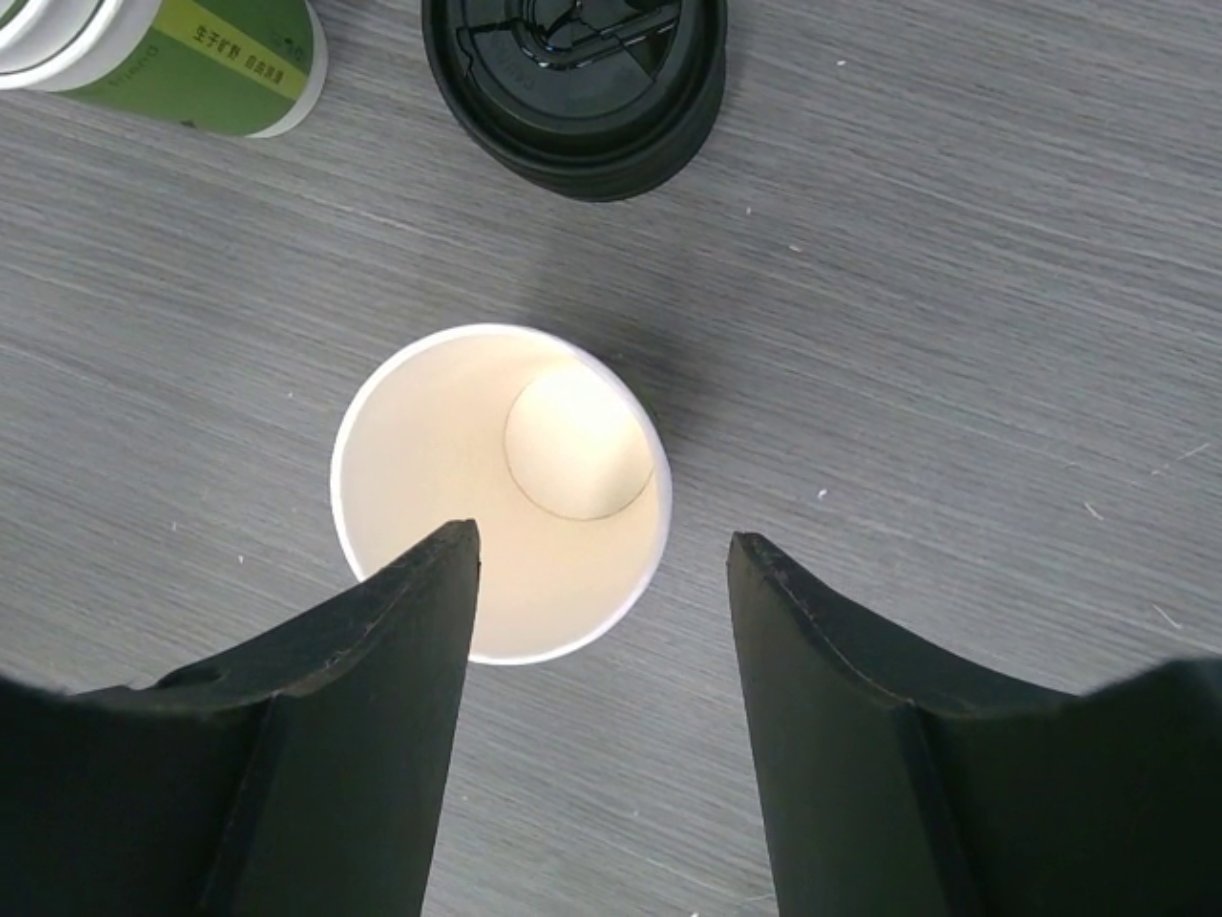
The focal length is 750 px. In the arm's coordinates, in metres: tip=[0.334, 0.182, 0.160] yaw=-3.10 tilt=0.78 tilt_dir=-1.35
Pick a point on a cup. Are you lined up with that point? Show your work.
Cup: at (493, 425)
Spot straight below the gripper: (671, 464)
Gap right in the image ≈ -0.065 m
Gap up in the image ≈ 0.016 m
Image right, in the arm's axes = (cos(yaw), sin(yaw)) = (cos(-3.10), sin(-3.10)) = (-0.999, -0.042)
Image up, in the arm's axes = (-sin(yaw), cos(yaw)) = (0.042, -0.999)
Move = gap right × image right + gap up × image up = -0.065 × (-0.999, -0.042) + 0.016 × (0.042, -0.999) = (0.066, -0.013) m
Target = tip + move = (0.334, 0.182) + (0.066, -0.013) = (0.400, 0.169) m
Length of the move = √(0.066² + (-0.013)²) = 0.067 m
Lined up (within 0.02 m)? 0.067 ≥ 0.02, so no
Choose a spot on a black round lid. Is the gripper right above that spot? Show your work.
Black round lid: at (575, 90)
Spot straight below the gripper: (671, 464)
Gap right in the image ≈ -0.022 m
Gap up in the image ≈ 0.114 m
Image right, in the arm's axes = (cos(yaw), sin(yaw)) = (cos(-3.10), sin(-3.10)) = (-0.999, -0.042)
Image up, in the arm's axes = (-sin(yaw), cos(yaw)) = (0.042, -0.999)
Move = gap right × image right + gap up × image up = -0.022 × (-0.999, -0.042) + 0.114 × (0.042, -0.999) = (0.027, -0.113) m
Target = tip + move = (0.334, 0.182) + (0.027, -0.113) = (0.361, 0.069) m
Length of the move = √(0.027² + (-0.113)²) = 0.116 m
Lined up (within 0.02 m)? 0.116 ≥ 0.02, so no
